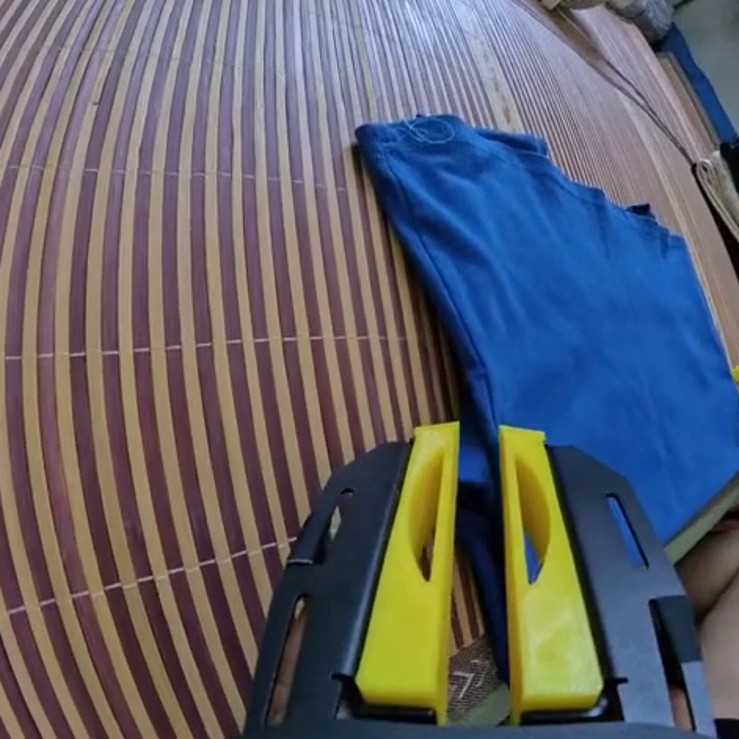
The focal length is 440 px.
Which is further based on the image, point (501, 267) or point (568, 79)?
point (568, 79)

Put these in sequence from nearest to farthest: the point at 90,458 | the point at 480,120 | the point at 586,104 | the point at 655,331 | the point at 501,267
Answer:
the point at 90,458 < the point at 501,267 < the point at 480,120 < the point at 655,331 < the point at 586,104

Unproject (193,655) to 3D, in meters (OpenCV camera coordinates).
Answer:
(-0.084, 0.119, 0.162)

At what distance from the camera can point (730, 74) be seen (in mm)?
1473

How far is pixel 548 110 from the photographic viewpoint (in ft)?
1.614

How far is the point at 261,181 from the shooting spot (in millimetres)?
244

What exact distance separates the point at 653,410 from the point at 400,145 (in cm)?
36.8

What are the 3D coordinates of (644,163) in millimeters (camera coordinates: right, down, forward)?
(486, -408, 680)

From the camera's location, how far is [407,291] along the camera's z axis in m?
0.277

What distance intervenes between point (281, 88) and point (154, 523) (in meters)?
0.267

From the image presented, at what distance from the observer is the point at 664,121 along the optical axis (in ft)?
3.228

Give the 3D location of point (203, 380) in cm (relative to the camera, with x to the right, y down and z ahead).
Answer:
(-7.8, 0.3, 20.3)

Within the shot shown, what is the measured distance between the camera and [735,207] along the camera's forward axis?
0.886 metres

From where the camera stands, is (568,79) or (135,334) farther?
(568,79)

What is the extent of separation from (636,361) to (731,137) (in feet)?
6.194

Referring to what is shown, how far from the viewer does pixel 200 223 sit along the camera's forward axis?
22.0 cm

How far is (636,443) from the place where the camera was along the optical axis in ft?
1.213

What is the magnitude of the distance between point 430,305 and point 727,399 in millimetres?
573

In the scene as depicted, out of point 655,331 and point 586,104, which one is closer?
point 655,331

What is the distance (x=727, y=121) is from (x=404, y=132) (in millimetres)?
2094

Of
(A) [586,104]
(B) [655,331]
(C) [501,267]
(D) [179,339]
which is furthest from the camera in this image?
(A) [586,104]

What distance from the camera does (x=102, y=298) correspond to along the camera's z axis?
0.615 feet

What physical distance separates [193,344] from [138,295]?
1.39 inches
